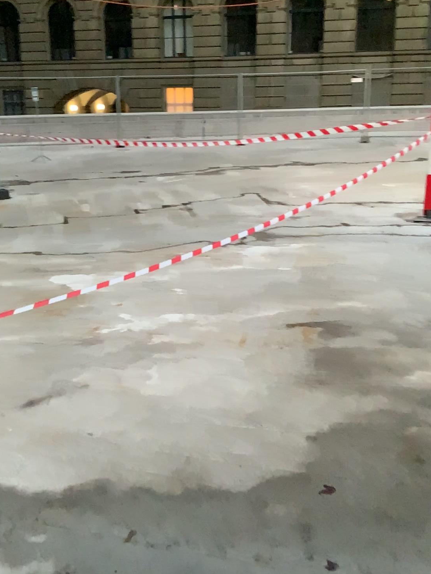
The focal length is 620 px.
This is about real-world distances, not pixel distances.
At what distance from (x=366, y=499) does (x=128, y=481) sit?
949 millimetres

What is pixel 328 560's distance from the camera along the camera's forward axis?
83.5 inches

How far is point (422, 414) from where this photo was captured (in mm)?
3023

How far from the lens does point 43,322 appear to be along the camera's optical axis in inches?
174

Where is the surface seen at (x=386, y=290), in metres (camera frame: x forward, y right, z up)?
(4.84, 1.32, -0.03)

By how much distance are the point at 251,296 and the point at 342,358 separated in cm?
130

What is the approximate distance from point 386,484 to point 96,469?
3.93ft

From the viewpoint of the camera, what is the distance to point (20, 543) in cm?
225

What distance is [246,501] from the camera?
244cm

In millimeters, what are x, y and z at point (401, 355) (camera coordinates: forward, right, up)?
(3688, 1089, -399)

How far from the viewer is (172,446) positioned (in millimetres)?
2844

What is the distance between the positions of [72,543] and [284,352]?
189 cm

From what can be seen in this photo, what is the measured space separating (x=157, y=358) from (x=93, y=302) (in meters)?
1.24

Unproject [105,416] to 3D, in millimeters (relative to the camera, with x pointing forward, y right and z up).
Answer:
(3124, -550, -647)

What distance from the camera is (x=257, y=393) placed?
3307 mm

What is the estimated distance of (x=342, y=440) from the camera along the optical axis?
9.29 ft

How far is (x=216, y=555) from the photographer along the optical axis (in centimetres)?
216
